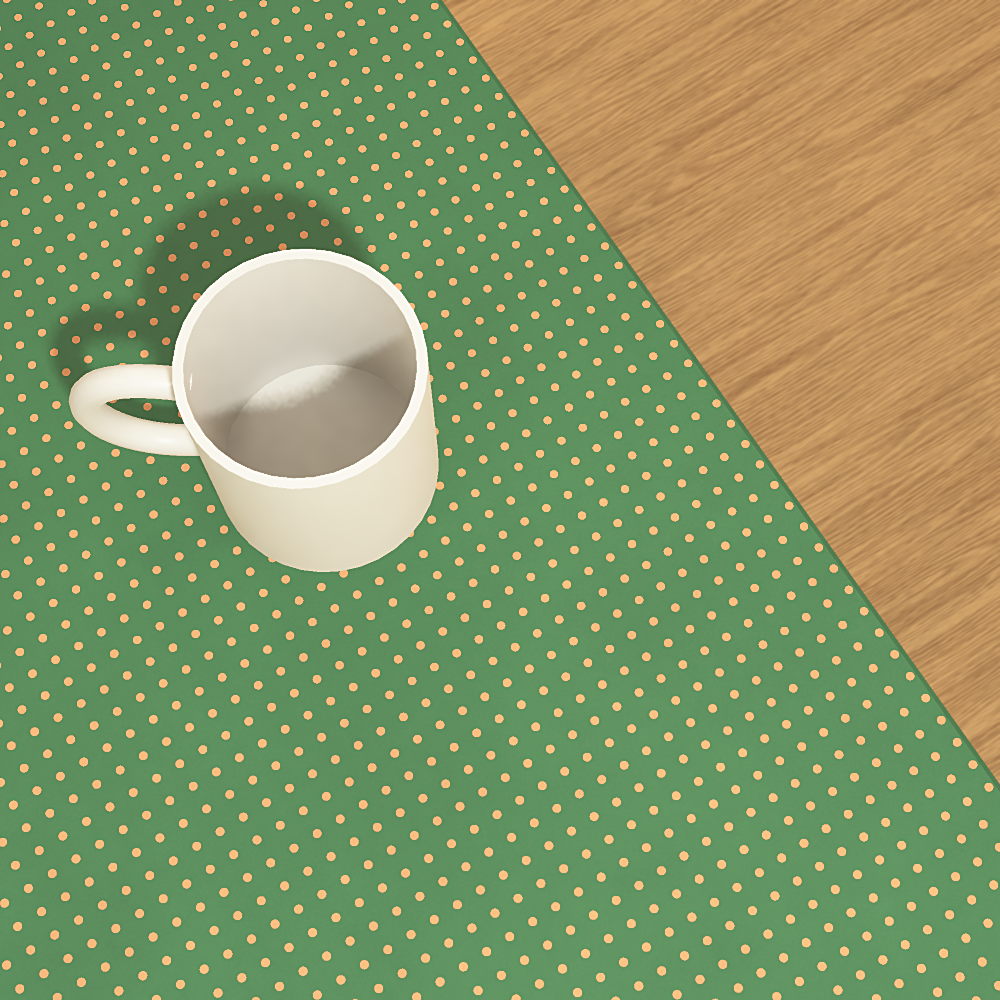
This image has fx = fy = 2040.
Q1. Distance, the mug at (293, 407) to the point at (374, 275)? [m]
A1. 0.09 m

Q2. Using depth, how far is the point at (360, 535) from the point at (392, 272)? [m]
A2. 0.11 m

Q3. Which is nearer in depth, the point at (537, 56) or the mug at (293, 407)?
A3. The mug at (293, 407)

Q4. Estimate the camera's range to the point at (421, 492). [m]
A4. 0.63 m

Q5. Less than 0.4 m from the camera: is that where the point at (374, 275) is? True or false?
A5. False

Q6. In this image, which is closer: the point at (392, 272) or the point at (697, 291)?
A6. The point at (392, 272)

